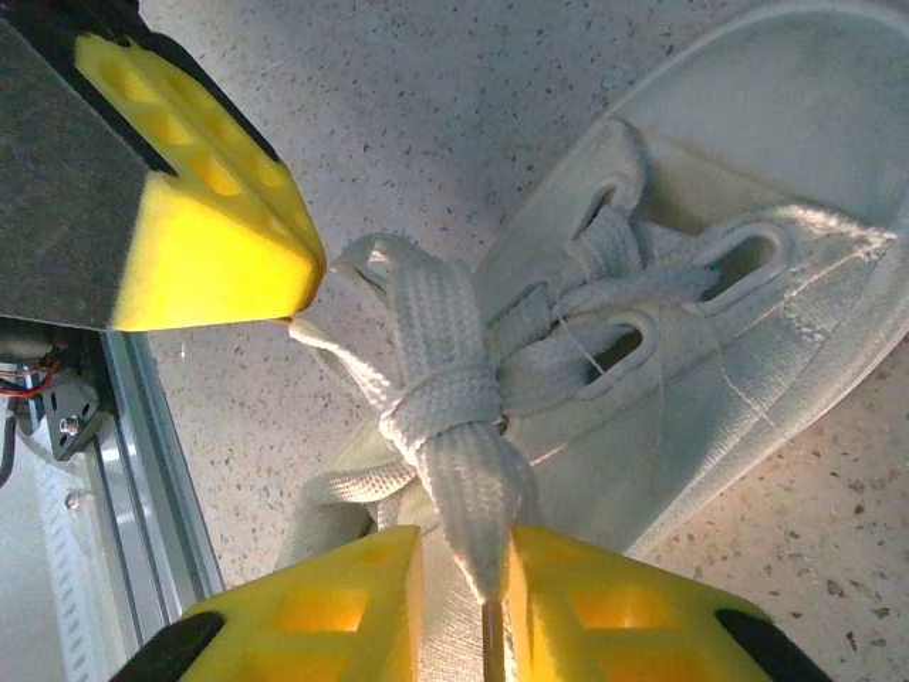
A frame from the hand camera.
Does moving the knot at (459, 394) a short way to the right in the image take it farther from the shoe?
no
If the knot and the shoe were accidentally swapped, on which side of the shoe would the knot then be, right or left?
right
